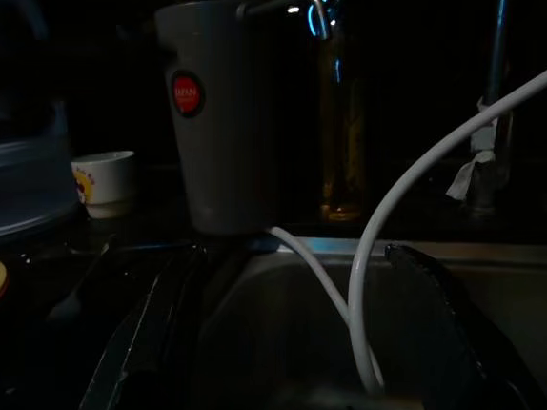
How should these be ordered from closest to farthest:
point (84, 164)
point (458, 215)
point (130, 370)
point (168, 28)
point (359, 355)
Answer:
1. point (130, 370)
2. point (359, 355)
3. point (168, 28)
4. point (458, 215)
5. point (84, 164)

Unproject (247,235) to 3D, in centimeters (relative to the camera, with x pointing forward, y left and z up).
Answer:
(45.0, 3.1, -3.5)

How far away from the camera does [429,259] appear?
0.309 ft

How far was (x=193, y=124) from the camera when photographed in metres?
0.401

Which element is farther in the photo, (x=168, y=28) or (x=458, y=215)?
(x=458, y=215)

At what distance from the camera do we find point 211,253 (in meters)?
0.411

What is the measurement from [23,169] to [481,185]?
0.545 meters

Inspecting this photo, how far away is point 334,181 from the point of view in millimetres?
451

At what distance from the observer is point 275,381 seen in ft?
1.443

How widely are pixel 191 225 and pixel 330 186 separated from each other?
0.583 ft

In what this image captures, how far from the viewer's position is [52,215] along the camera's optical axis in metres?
0.510

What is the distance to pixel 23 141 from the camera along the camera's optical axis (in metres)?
0.476

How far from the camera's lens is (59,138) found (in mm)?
525

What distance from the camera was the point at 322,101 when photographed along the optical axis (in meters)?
0.419

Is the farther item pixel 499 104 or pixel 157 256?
pixel 157 256

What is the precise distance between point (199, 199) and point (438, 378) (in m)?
0.377

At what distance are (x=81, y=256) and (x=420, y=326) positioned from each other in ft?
1.315

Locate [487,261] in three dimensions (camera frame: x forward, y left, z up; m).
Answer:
(0.398, -0.218, -0.057)

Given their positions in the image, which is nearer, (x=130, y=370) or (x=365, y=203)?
(x=130, y=370)

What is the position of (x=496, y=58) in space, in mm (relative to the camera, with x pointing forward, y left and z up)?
(381, -219, 144)

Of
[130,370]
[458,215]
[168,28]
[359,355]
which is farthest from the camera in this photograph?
[458,215]

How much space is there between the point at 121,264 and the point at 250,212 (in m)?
0.144

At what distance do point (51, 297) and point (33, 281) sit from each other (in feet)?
0.134
